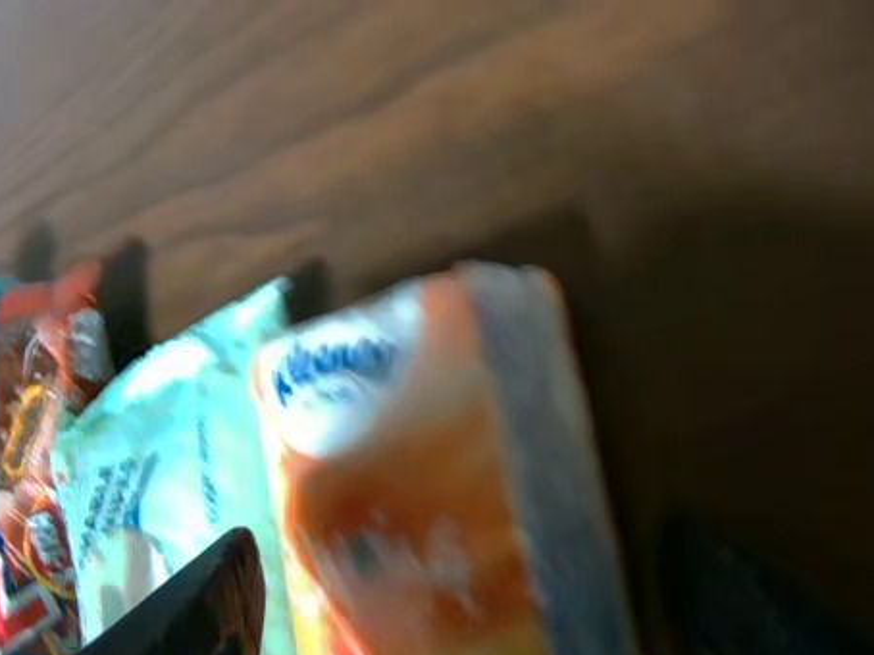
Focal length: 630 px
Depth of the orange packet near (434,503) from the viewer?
~89 mm.
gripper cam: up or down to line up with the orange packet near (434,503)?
Up.
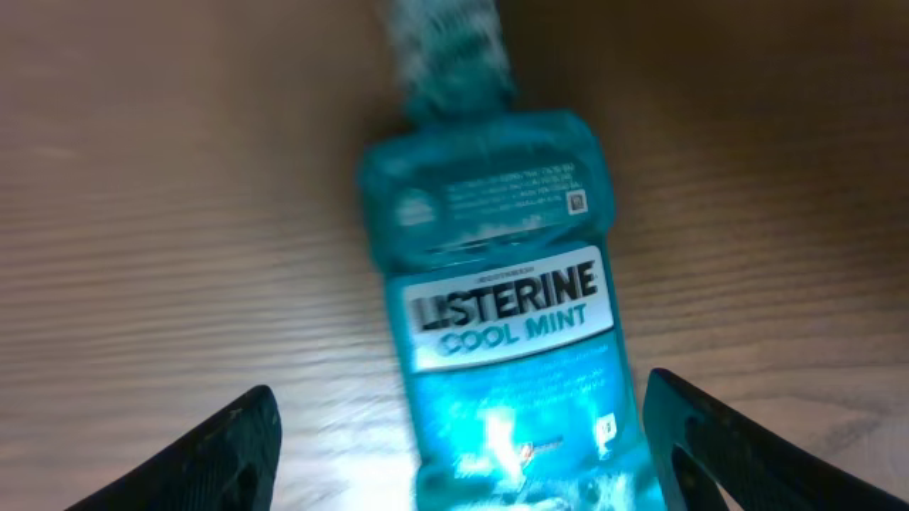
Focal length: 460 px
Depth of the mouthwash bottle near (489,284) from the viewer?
~128 mm.
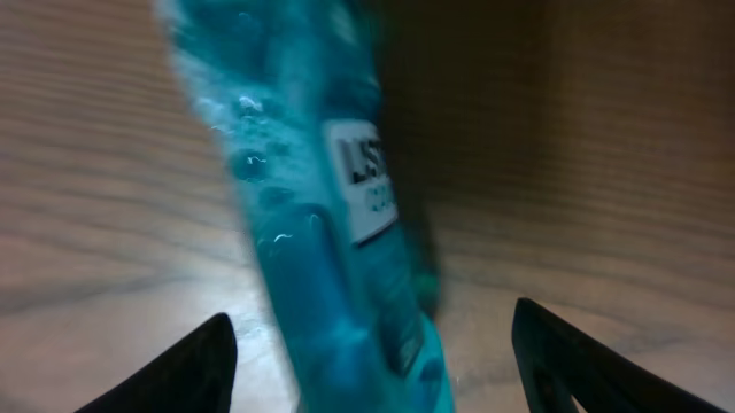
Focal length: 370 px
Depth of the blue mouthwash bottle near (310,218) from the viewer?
~70 mm.
